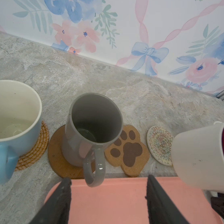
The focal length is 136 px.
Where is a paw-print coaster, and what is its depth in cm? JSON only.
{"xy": [127, 149], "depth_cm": 32.1}
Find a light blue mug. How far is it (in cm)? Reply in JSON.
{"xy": [0, 116], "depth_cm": 21.7}
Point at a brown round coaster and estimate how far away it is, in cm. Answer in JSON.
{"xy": [58, 159], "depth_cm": 25.1}
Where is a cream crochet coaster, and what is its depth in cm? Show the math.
Pixel: (159, 143)
Edge pixels: (159, 162), (160, 126)
Span in pixels = √((160 − 159)² + (162 − 126)²) = 36 px
True span ≈ 10.1 cm
Distance = focal length × true span / span in pixels = 136 × 10.1 / 36 = 38.2 cm
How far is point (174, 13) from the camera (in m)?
0.414
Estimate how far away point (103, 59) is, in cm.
50.6
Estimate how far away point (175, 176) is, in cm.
34.1
